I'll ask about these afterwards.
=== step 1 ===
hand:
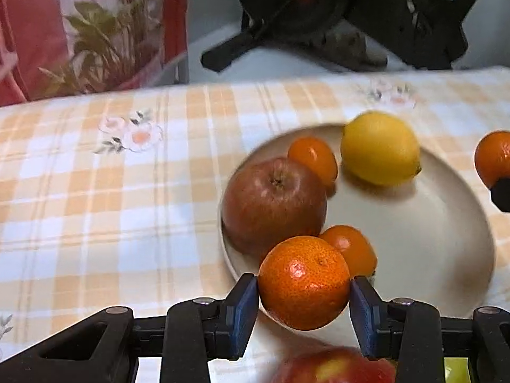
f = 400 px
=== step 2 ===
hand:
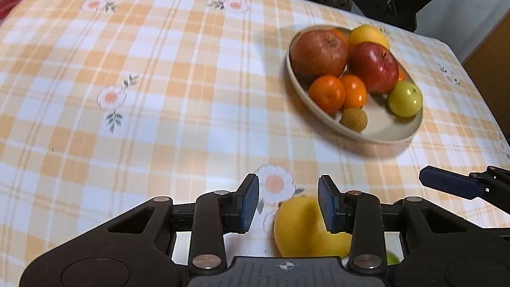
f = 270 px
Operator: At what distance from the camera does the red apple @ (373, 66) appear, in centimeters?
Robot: 30.2 centimeters
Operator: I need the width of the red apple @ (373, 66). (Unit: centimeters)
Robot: 7.2 centimeters
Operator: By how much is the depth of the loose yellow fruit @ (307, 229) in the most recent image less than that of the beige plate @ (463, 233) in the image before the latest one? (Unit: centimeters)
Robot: 12.7 centimeters
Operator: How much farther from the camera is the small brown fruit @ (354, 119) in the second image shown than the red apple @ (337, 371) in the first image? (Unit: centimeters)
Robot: 12.2 centimeters
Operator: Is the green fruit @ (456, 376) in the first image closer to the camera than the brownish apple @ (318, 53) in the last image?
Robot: Yes
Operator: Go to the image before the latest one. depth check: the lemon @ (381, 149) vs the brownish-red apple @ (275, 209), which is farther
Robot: The lemon
